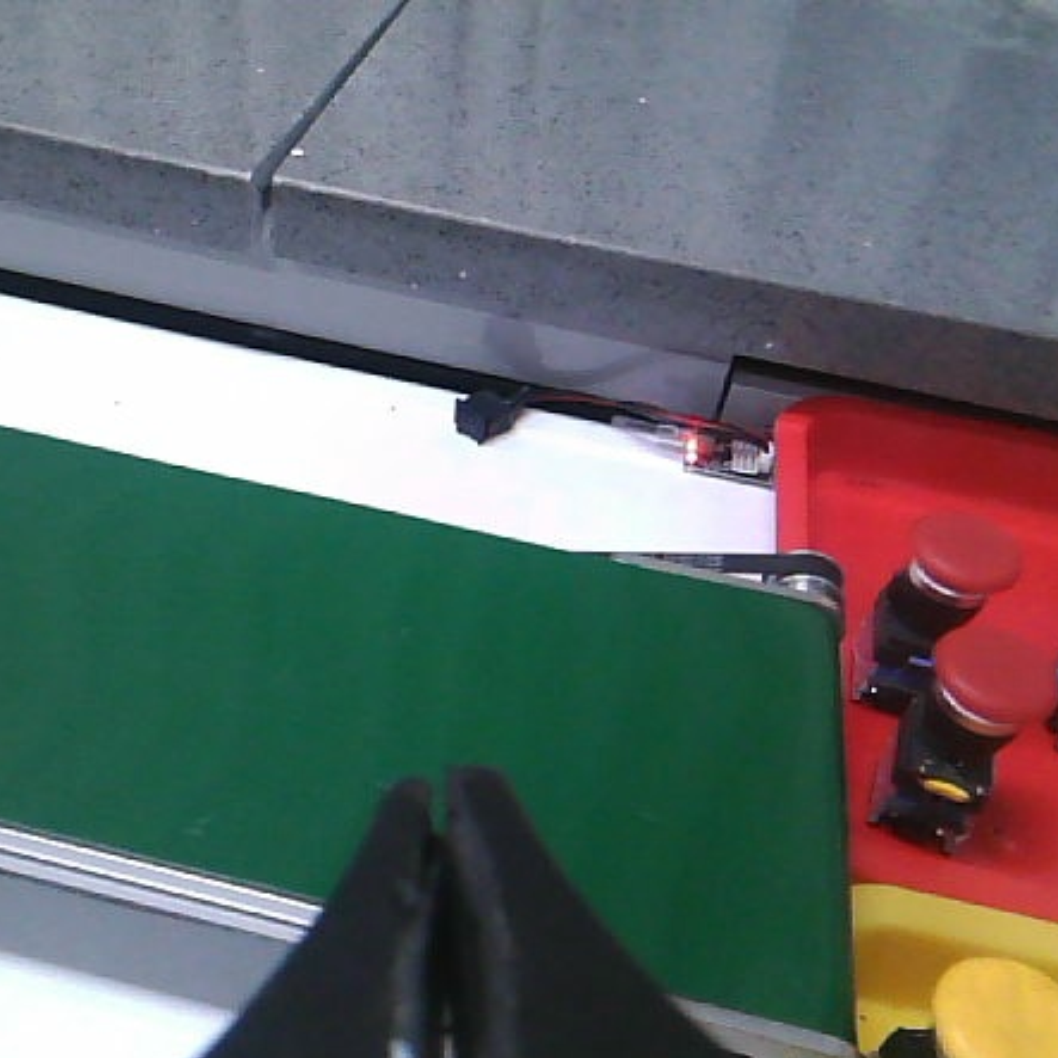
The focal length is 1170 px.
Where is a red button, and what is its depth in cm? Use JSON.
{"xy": [968, 550], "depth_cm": 40.7}
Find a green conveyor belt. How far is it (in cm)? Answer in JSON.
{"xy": [149, 657], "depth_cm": 35.2}
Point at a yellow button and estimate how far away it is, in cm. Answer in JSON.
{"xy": [1016, 1037], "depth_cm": 27.9}
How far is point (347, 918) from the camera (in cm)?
8.6
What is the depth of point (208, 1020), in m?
0.347
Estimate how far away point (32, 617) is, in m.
0.359
